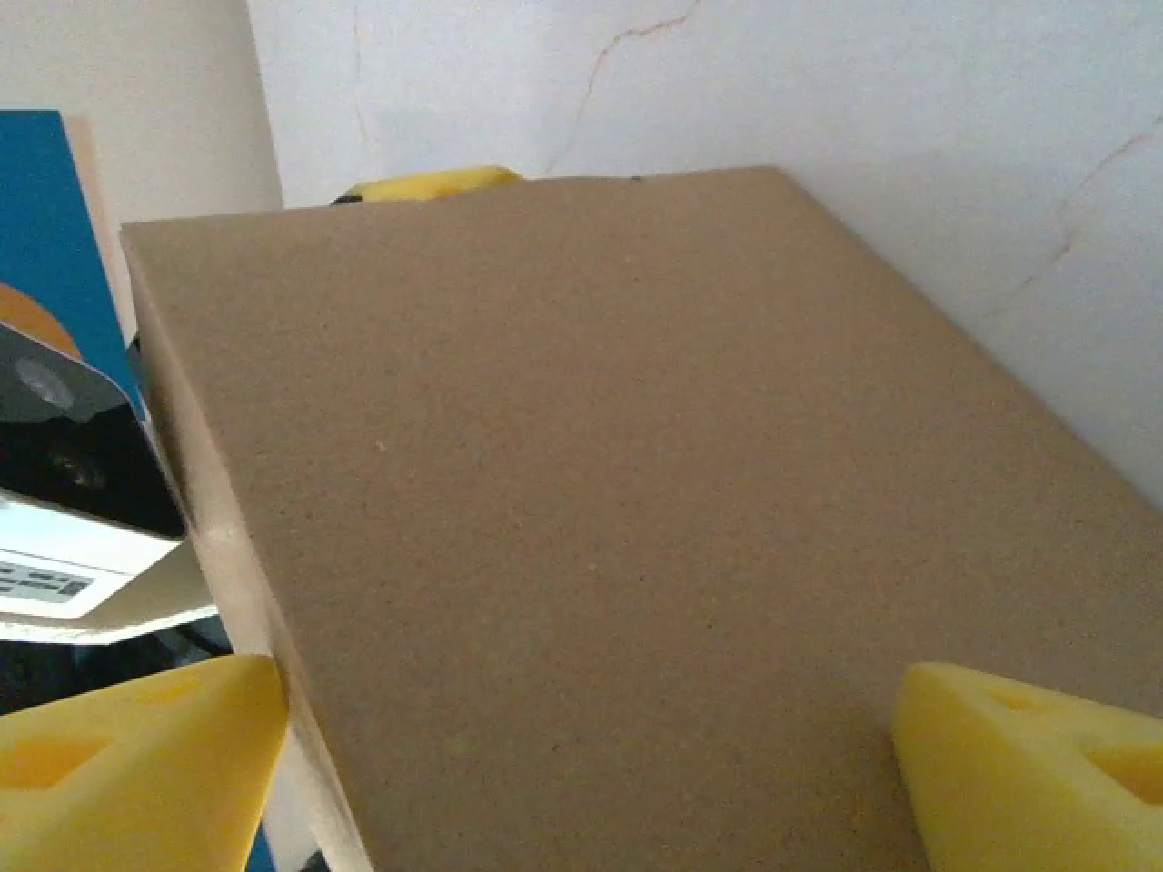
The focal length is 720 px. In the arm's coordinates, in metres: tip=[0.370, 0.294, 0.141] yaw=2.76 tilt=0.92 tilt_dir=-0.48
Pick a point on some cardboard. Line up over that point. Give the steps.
Cardboard: pixel (595, 489)
Going straight down, the gripper lands at: (588, 691)
Offset right in the image ≈ -0.016 m
Offset up in the image ≈ 0.019 m
Image right, in the arm's axes = (cos(yaw), sin(yaw)) = (cos(2.76), sin(2.76)) = (-0.928, 0.372)
Image up, in the arm's axes = (-sin(yaw), cos(yaw)) = (-0.372, -0.928)
Move = offset right * image right + offset up * image up = -0.016 * (-0.928, 0.372) + 0.019 * (-0.372, -0.928) = (0.008, -0.024) m
New position = tip + move = (0.370, 0.294) + (0.008, -0.024) = (0.378, 0.270) m
Length of the move = sqrt(0.008^2 + (-0.024)^2) = 0.025 m
Lined up before moving (within 0.02 m)? 0.025 >= 0.02, so no
